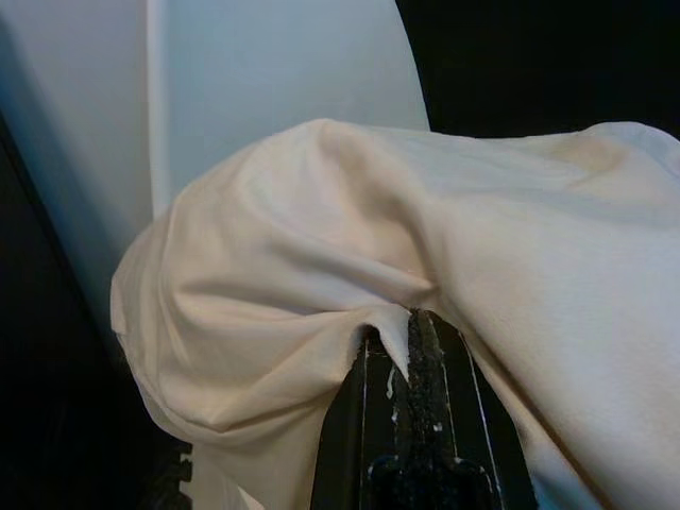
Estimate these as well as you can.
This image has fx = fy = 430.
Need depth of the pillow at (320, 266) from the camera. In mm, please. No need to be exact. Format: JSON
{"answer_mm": 118}

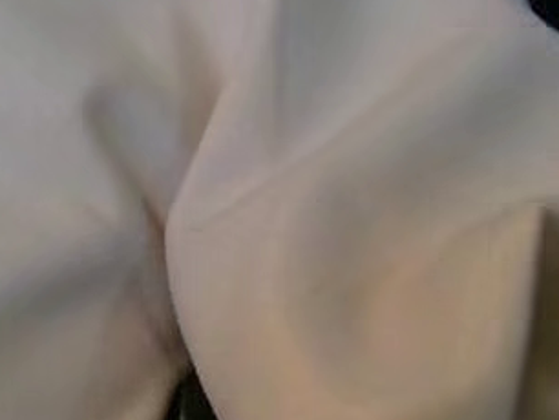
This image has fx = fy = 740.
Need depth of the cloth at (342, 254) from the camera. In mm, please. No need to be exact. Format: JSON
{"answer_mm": 86}

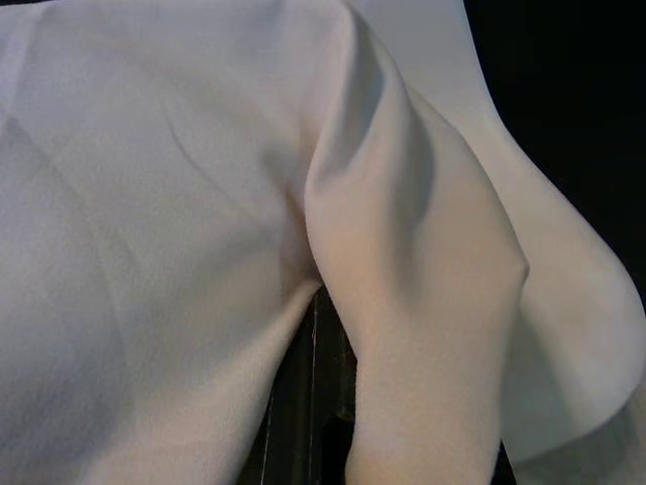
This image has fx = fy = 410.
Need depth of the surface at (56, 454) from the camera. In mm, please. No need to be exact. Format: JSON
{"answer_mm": 69}

